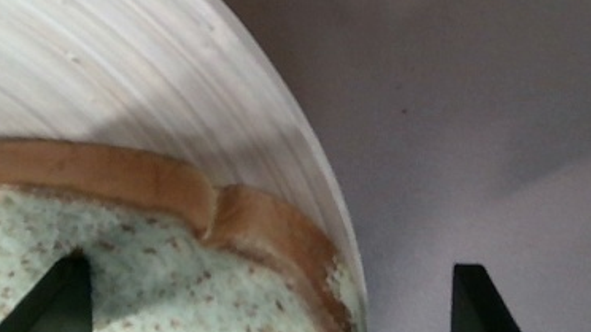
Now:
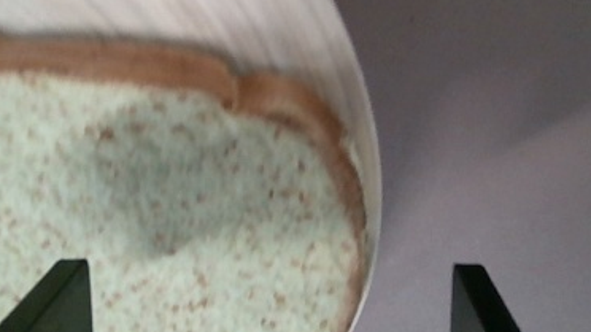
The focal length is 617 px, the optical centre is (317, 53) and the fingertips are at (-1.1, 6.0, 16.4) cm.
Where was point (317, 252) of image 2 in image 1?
out of view
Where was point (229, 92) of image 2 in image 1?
[202, 218]
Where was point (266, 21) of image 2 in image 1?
[231, 142]
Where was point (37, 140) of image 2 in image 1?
[1, 254]
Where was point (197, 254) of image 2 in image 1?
out of view
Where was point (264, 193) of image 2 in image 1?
[241, 327]
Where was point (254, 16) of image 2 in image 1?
[219, 136]
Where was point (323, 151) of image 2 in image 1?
[303, 296]
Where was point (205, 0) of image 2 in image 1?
[164, 119]
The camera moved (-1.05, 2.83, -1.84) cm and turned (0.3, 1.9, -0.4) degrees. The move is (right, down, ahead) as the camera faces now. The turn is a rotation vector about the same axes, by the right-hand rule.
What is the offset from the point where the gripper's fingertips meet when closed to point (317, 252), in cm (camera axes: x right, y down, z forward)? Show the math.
In image 1: out of view, so can't triangulate
Depth ≈ 16.5 cm
Right of the camera = (x - centre x) · depth / focal length = (317 - 317) · 16.5 / 617 = 0.0 cm
Down from the camera = (y - centre y) · depth / focal length = (252 - 53) · 16.5 / 617 = 5.3 cm
From the fingertips = (right, down, depth) - fingertips = (0.0, 5.3, 16.5) - (-1.1, 6.0, 16.4) = (1.1, -0.7, 0.1) cm
Between the fingers? yes
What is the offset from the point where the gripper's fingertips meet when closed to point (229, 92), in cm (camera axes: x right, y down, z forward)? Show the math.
In image 1: (202, 218)
Lens distortion: small
Corrected for the turn = (202, 218) rotated by (-0.3, -1.9, 0.4) degrees = (179, 222)
Shift in y = 222 - 92 = 130 px
Pixels from centre = 222 - 53 = 169 px
Depth = (focal length · move down - pixels from centre · move ahead) / shift = (617 · 2.83 - 169 · (-1.84)) / 130 = (1746.11 - (-310.96)) / 130 = 2057.07 / 130 = 15.8 cm
Right of the camera = (x - centre x) · depth / focal length = (229 - 317) · 15.8 / 617 = -2.3 cm
Down from the camera = (y - centre y) · depth / focal length = (92 - 53) · 15.8 / 617 = 1.0 cm
From the fingertips = (right, down, depth) - fingertips = (-2.3, 1.0, 15.8) - (-1.1, 6.0, 16.4) = (-1.2, -5.0, -0.6) cm
Between the fingers? no
